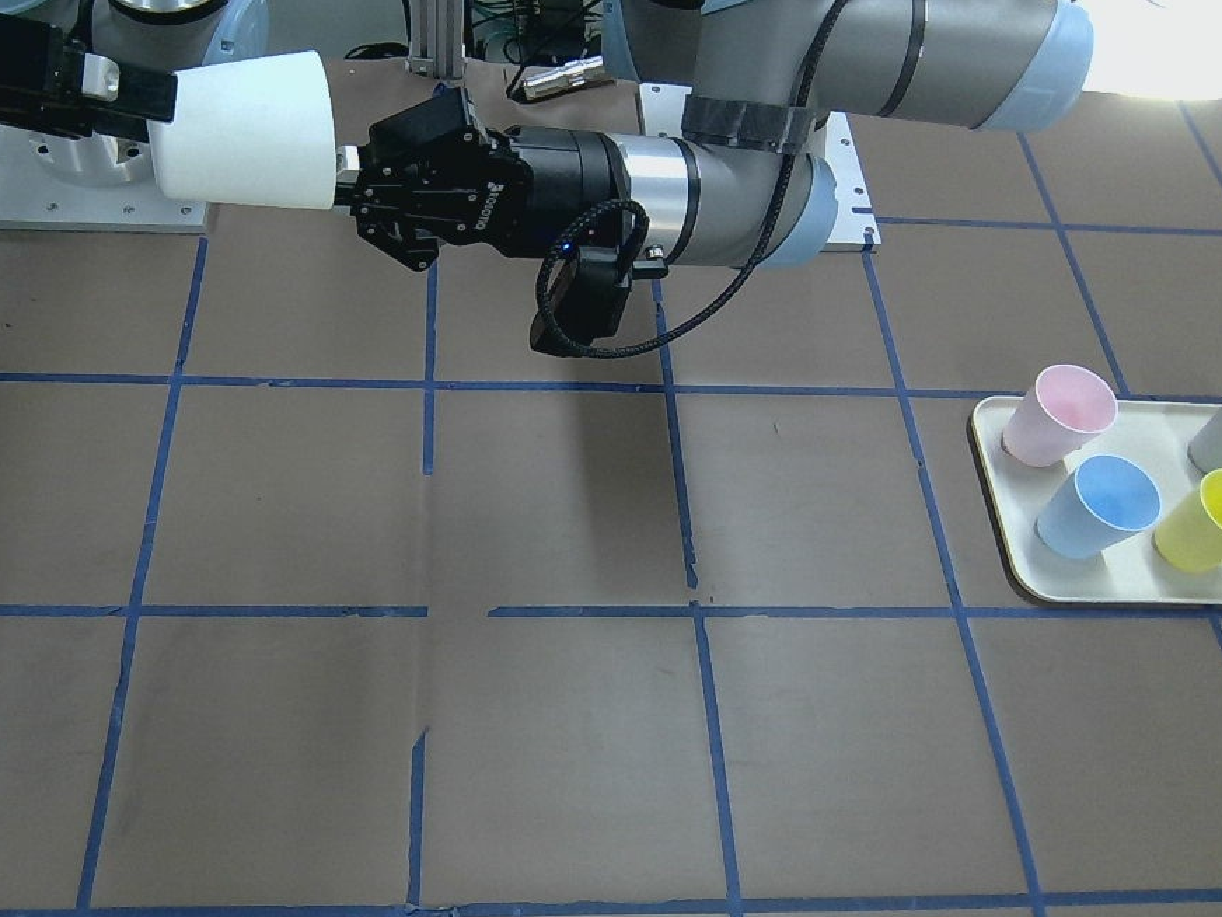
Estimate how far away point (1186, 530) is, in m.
0.87
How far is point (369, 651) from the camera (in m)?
0.83
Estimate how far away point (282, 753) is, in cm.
78.9
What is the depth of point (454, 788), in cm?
77.6
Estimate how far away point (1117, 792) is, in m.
0.80
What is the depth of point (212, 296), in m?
1.01
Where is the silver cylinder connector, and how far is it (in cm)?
(578, 73), 118.7 cm
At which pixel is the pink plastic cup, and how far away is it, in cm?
(1065, 405), 93.8 cm
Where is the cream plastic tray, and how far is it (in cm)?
(1133, 518), 86.9 cm
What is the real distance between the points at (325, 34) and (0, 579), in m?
1.81
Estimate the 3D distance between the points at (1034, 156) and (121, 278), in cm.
106.2
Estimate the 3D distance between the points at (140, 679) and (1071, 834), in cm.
76.4
